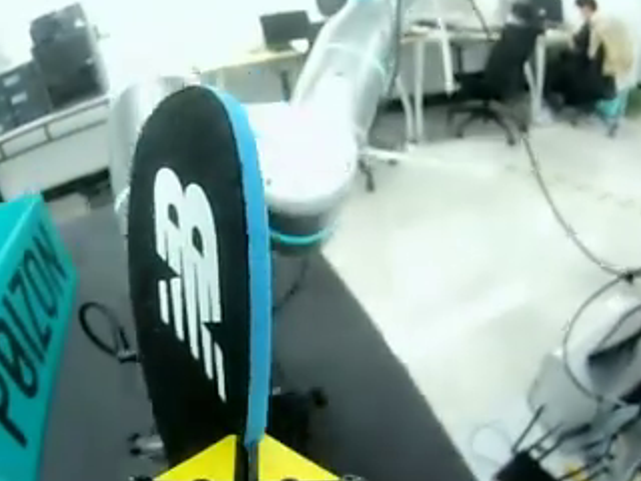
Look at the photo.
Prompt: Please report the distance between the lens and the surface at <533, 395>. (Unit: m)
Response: 0.978 m.

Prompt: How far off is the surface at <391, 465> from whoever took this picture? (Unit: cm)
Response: 32.8 cm.

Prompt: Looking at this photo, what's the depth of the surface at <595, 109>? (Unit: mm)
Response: 3421 mm.

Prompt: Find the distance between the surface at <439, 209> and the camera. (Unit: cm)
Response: 217.3 cm.

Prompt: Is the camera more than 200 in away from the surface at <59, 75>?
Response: Nope.

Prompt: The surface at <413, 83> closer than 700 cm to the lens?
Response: Yep.

